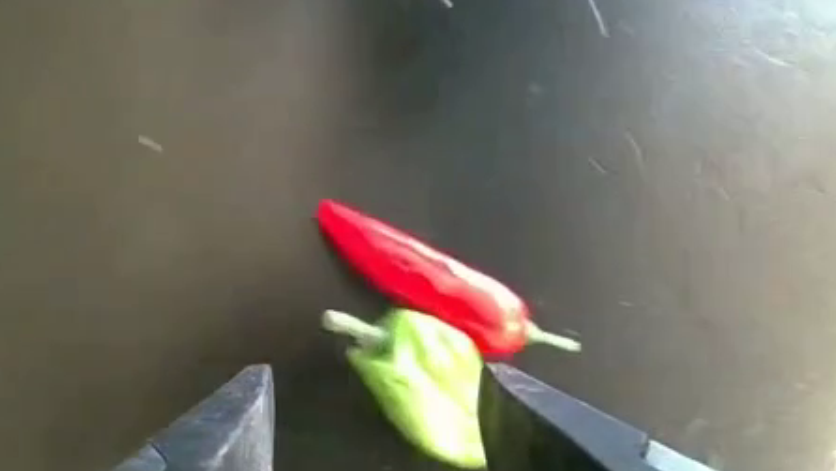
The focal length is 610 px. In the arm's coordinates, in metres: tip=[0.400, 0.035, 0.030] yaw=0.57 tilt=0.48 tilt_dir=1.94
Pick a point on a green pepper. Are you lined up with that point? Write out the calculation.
Green pepper: pixel (418, 383)
Spot straight below the gripper: (371, 385)
Error right in the image ~ 0.009 m
Error up in the image ~ 0.000 m
Image right, in the arm's axes = (cos(yaw), sin(yaw)) = (cos(0.57), sin(0.57)) = (0.842, 0.540)
Image up, in the arm's axes = (-sin(yaw), cos(yaw)) = (-0.540, 0.842)
Move = error right * image right + error up * image up = 0.009 * (0.842, 0.540) + 0.000 * (-0.540, 0.842) = (0.008, 0.005) m
Goal = tip + move = (0.400, 0.035) + (0.008, 0.005) = (0.408, 0.040) m
Length of the move = sqrt(0.008**2 + 0.005**2) = 0.009 m
Lined up (within 0.02 m)? 0.009 < 0.02, so yes
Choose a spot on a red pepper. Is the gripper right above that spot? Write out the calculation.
Red pepper: pixel (422, 276)
Spot straight below the gripper: (371, 385)
Error right in the image ~ 0.012 m
Error up in the image ~ 0.024 m
Image right, in the arm's axes = (cos(yaw), sin(yaw)) = (cos(0.57), sin(0.57)) = (0.842, 0.540)
Image up, in the arm's axes = (-sin(yaw), cos(yaw)) = (-0.540, 0.842)
Move = error right * image right + error up * image up = 0.012 * (0.842, 0.540) + 0.024 * (-0.540, 0.842) = (-0.003, 0.027) m
Goal = tip + move = (0.400, 0.035) + (-0.003, 0.027) = (0.397, 0.062) m
Length of the move = sqrt((-0.003)**2 + 0.027**2) = 0.027 m
Lined up (within 0.02 m)? 0.027 >= 0.02, so no
